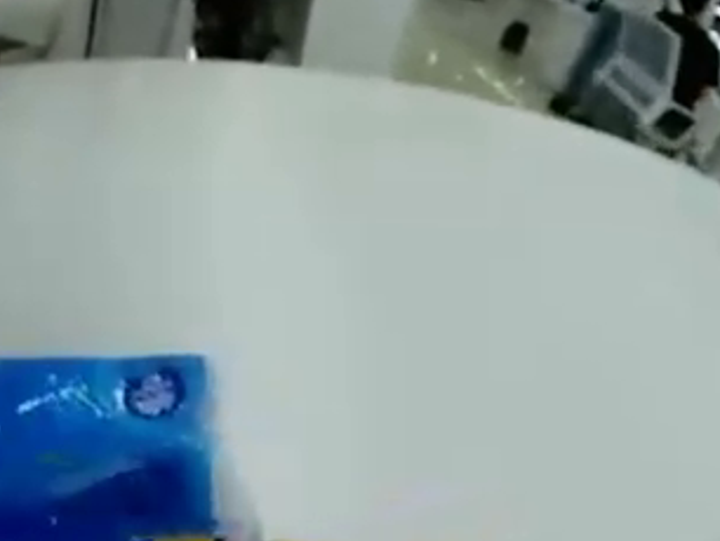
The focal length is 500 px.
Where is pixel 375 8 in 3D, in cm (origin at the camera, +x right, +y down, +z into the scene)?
(10.4, -95.6, 165.9)

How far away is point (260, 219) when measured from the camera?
24.9 cm

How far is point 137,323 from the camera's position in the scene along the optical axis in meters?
0.181

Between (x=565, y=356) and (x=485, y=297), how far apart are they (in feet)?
0.173

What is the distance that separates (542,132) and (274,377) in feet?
1.399

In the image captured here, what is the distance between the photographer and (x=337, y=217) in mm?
268

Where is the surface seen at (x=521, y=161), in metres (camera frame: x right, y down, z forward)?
(0.142, -0.094, 0.410)

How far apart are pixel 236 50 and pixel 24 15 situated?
75.4 cm

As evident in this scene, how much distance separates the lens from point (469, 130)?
1.392ft

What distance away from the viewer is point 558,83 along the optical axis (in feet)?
11.675

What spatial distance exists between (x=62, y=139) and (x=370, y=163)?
7.76 inches

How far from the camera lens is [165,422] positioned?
139 millimetres

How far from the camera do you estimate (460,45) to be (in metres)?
3.814

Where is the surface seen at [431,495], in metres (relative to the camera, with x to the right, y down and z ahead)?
(0.029, 0.078, 0.165)

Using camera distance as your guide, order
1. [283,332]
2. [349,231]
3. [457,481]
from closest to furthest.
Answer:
[457,481] → [283,332] → [349,231]

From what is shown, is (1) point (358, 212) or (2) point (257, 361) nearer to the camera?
(2) point (257, 361)

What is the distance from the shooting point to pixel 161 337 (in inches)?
7.05

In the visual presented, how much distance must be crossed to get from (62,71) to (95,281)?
0.259 metres

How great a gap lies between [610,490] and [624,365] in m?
0.086

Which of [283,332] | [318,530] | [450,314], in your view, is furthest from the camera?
[450,314]

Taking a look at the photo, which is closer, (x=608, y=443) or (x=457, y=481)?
(x=457, y=481)

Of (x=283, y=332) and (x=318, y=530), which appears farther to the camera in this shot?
(x=283, y=332)

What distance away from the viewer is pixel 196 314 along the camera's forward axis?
0.193m
